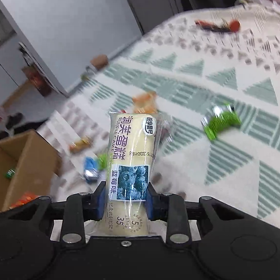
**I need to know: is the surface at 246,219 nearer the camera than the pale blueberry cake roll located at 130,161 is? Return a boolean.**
True

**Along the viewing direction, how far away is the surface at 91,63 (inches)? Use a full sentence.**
The camera sees the surface at 91,63 at a depth of 51.3 in.

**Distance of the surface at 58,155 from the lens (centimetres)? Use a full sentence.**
The estimated depth of the surface at 58,155 from the camera is 33.1 cm.

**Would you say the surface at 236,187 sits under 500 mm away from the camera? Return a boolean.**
True

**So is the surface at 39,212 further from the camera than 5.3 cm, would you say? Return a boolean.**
True

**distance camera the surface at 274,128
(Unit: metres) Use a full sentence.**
From the viewpoint of this photo, the surface at 274,128 is 0.218 m away.

